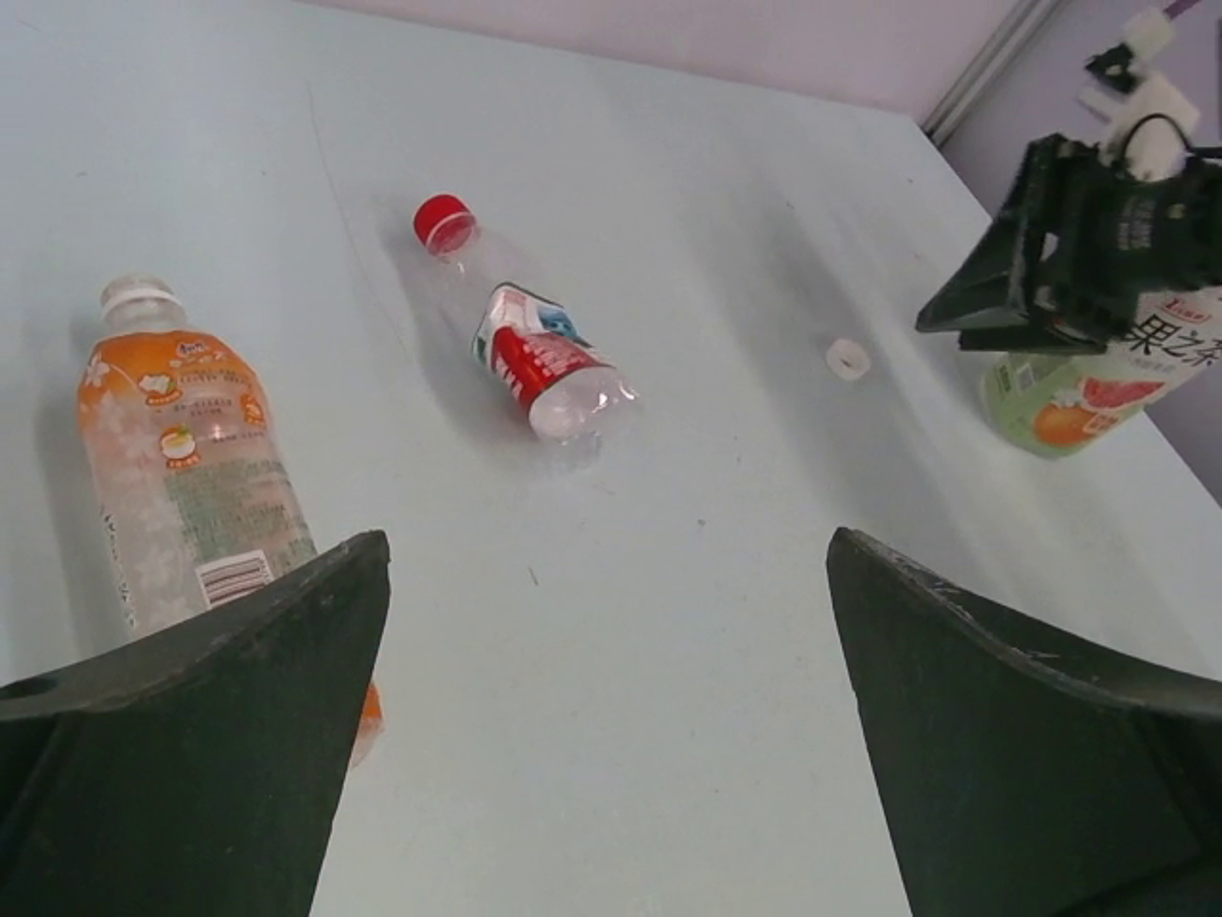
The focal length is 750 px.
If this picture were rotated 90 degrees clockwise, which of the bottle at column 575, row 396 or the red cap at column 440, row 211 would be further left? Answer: the bottle
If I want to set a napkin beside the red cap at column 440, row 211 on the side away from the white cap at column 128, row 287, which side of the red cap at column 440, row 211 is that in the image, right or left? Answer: right
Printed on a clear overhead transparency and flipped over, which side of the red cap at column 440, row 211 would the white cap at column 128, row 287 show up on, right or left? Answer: right
